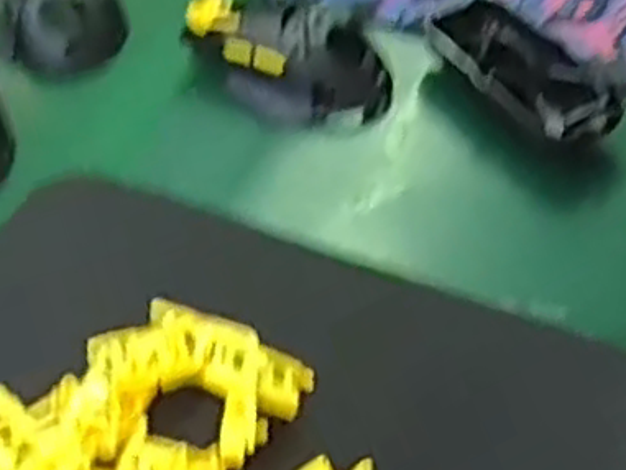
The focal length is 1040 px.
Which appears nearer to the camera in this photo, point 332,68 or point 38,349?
point 38,349

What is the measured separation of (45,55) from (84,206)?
0.423 ft

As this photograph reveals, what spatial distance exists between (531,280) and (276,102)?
0.160m

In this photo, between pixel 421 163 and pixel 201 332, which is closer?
pixel 201 332

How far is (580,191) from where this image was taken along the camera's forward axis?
504 millimetres

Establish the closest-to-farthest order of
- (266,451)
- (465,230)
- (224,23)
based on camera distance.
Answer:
1. (266,451)
2. (465,230)
3. (224,23)

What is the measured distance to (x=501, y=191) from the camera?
50.7 cm

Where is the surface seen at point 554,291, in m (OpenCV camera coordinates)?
(0.110, 0.026, 0.470)

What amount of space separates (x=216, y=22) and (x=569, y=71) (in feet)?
0.604

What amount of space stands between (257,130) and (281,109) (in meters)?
0.017

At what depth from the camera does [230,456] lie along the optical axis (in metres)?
0.399

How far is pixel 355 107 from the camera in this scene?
0.532 meters

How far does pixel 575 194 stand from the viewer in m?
0.504

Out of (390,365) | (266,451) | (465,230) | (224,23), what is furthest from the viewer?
(224,23)

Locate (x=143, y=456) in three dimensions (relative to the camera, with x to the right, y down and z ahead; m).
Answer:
(-0.062, 0.081, 0.391)

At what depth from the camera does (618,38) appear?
22.00 inches

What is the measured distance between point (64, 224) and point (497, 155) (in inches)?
8.35

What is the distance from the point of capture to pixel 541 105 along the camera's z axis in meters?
0.509

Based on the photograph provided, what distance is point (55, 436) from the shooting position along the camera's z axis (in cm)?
40.0

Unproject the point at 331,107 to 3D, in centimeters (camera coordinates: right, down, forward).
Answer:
(0.9, -6.5, 53.0)

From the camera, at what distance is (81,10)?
0.571 metres

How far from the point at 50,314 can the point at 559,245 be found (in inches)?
9.25

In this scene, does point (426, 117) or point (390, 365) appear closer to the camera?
point (390, 365)
